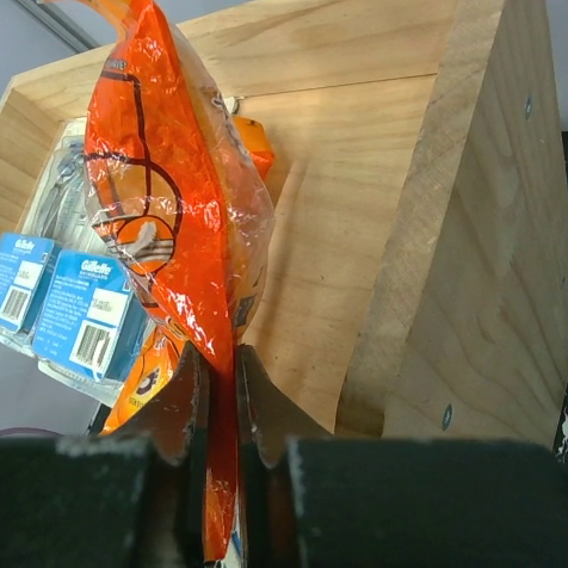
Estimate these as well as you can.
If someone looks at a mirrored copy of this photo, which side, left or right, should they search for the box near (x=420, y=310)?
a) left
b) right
a
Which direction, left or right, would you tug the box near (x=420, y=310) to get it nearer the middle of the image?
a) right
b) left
b
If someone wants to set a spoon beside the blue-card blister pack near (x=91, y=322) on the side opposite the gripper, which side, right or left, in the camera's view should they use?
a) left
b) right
a
